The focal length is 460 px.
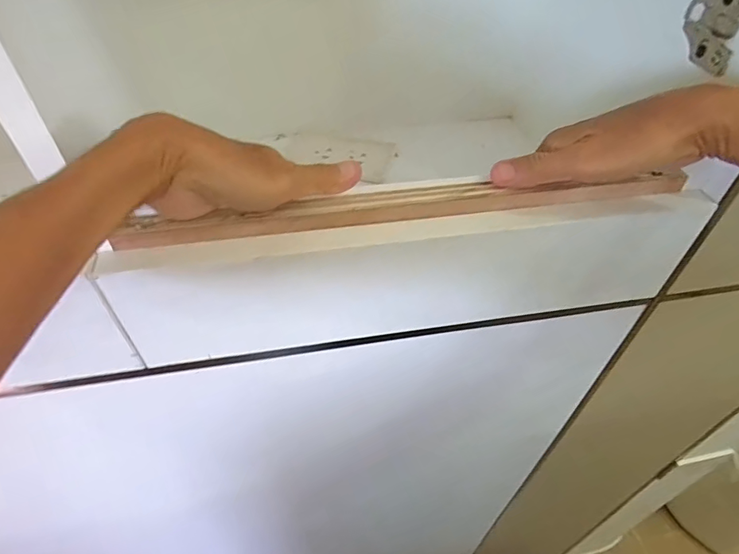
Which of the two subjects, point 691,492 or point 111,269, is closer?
point 111,269

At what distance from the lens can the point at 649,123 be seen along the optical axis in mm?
276

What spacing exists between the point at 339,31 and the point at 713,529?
1608 mm

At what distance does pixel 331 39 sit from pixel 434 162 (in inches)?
7.47

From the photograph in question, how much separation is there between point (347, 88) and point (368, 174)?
0.426 ft

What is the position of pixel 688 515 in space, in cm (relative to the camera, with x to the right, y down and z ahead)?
(92.2, 69.0, 132.4)

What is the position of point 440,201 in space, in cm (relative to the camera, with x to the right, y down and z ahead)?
(4.9, -5.3, 31.7)

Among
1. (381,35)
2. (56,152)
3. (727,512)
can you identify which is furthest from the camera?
(727,512)

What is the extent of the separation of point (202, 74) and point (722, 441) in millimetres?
1387

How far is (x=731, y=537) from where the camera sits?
1.277 meters

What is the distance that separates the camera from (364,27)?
530mm

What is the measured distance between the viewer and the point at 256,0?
53.7 cm

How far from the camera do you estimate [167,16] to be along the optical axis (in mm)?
531

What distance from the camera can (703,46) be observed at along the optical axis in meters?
0.318

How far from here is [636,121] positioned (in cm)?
27.8

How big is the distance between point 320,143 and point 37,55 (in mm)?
318

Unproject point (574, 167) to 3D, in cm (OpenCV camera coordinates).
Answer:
(13.3, -7.1, 29.8)

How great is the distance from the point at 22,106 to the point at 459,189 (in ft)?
0.836

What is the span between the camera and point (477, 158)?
55.5cm

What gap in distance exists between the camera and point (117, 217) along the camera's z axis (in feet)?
0.750

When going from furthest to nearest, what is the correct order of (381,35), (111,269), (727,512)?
1. (727,512)
2. (381,35)
3. (111,269)

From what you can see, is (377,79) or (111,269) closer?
(111,269)
